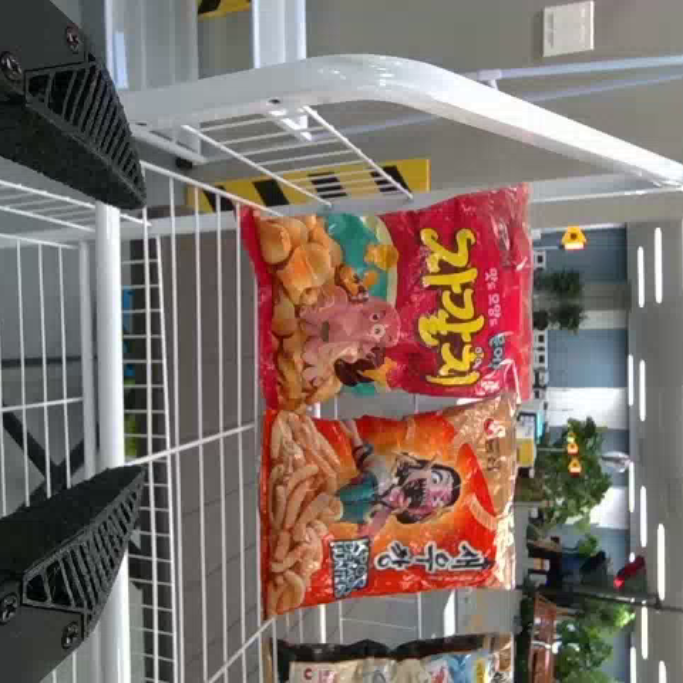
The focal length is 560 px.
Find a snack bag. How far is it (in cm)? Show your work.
Position in the image: (380, 505)
Edge pixels: (260, 513), (513, 496)
Size in pixels = √((513 - 260)² + (513 - 496)²) = 254 px
Real size ≈ 20.1 cm
Distance = focal length × real size / size in pixels = 560 × 20.1 / 254 = 44.3 cm
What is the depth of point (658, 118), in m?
1.290
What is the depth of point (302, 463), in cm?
41.8
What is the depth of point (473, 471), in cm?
43.9
